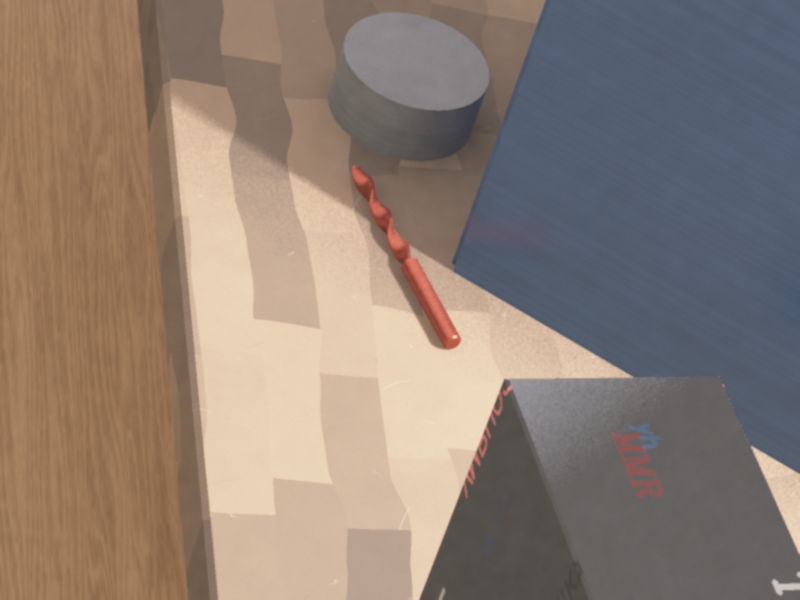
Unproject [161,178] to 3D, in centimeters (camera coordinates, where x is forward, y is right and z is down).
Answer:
(113.8, -8.5, -4.3)

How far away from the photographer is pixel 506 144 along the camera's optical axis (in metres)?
1.077

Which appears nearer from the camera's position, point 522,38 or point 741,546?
point 741,546

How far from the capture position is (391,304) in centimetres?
109.7

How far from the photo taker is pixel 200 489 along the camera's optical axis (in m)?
1.013

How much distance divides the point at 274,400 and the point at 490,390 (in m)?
0.078

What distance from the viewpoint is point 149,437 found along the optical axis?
6.190 feet

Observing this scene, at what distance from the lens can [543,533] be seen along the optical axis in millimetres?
766

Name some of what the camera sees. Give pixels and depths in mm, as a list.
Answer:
- cylinder [408, 86]: 1147 mm

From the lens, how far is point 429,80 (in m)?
1.153

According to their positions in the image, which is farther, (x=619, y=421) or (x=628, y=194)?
(x=628, y=194)

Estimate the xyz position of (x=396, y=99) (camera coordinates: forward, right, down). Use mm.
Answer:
(1140, -1, -72)

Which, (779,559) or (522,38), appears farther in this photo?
(522,38)

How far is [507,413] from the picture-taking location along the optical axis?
0.787m

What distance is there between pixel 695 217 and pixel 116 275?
0.968 metres

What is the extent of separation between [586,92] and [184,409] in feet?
0.554

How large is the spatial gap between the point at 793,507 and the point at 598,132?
0.144 meters

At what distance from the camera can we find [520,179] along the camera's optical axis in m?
1.082
